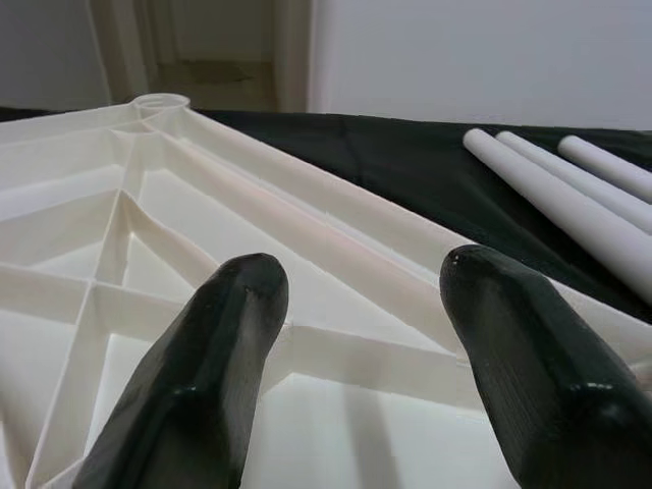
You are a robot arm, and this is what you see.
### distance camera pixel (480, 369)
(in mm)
83 mm

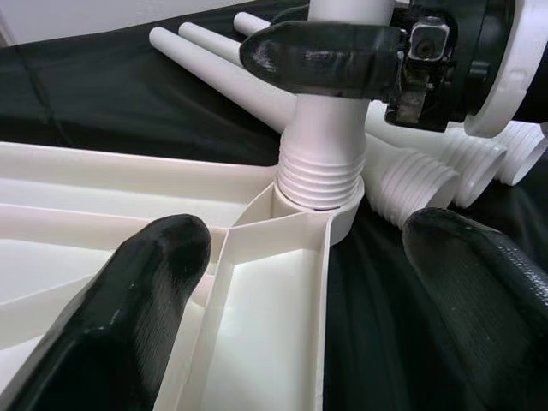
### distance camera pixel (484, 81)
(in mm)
124 mm

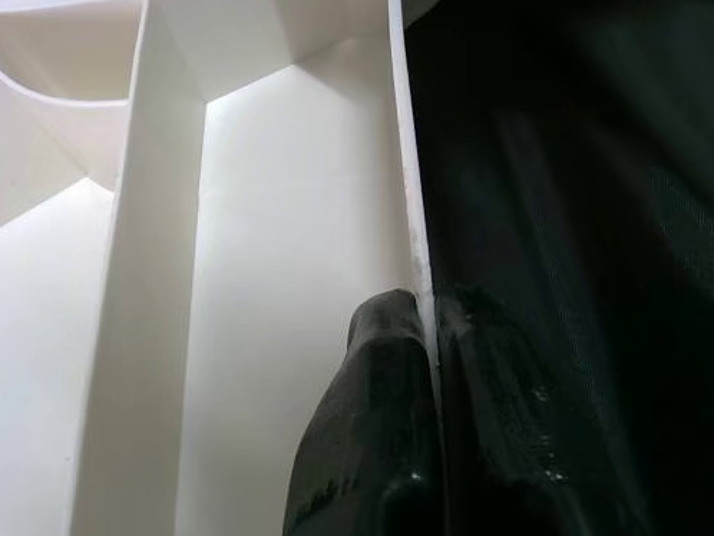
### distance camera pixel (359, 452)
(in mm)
60 mm

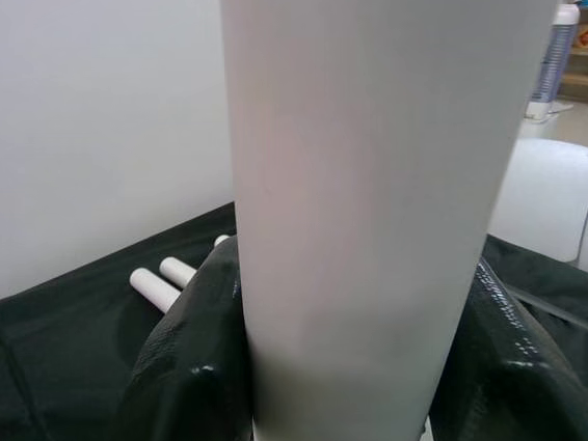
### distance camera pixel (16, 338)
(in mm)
456 mm

